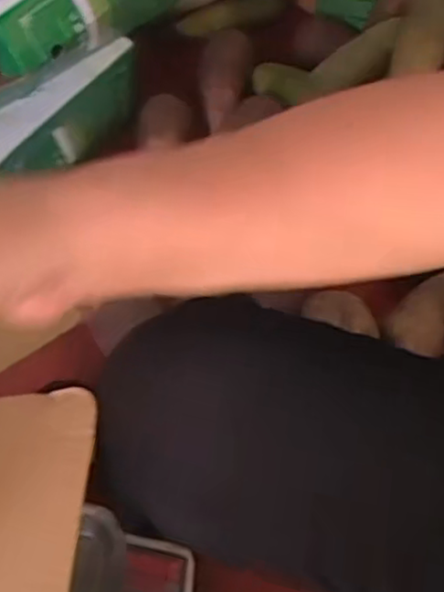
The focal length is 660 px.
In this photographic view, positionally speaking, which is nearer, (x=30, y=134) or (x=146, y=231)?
(x=146, y=231)

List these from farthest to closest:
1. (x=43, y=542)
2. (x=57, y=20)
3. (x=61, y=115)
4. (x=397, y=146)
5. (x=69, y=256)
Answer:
(x=61, y=115) → (x=57, y=20) → (x=43, y=542) → (x=397, y=146) → (x=69, y=256)

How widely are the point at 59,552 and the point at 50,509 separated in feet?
0.065

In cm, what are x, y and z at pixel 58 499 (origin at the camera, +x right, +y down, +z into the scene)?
(-7.4, 9.1, 29.4)

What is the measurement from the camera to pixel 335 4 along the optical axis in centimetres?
103.5

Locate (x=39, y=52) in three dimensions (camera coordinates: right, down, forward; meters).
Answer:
(-0.213, -0.285, 0.747)

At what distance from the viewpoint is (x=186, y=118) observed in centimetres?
92.4

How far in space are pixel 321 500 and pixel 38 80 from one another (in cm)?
64.0

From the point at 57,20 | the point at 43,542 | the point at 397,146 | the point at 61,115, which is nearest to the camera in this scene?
the point at 397,146

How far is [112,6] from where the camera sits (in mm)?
774

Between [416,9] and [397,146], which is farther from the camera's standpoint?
[416,9]

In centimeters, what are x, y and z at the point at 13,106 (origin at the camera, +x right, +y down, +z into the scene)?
(-26.0, -23.6, 79.7)

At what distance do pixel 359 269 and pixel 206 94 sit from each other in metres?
0.757

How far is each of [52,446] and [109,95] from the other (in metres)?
0.658

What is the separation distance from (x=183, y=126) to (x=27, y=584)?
74.0 cm

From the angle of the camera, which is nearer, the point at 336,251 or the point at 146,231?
the point at 146,231

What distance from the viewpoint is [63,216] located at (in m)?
0.217

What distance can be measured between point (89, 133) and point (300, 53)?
349 mm

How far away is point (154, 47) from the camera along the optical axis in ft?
3.389

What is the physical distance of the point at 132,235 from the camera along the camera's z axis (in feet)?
0.746

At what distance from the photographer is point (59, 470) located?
300mm

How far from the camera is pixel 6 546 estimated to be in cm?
29.2

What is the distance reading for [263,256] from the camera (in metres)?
0.248
